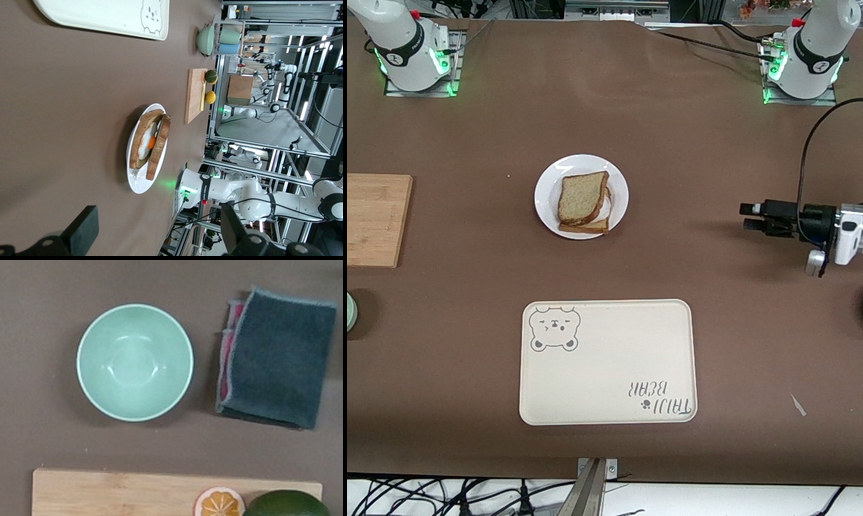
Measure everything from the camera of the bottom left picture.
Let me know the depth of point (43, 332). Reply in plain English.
It's 55.9 cm away.
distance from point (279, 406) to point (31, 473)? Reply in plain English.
28.9 cm
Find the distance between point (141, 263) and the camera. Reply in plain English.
Roughly 57.4 cm.
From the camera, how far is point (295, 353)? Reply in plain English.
Approximately 57.6 cm.
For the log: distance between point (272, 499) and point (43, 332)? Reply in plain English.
About 31.2 cm, straight-line.
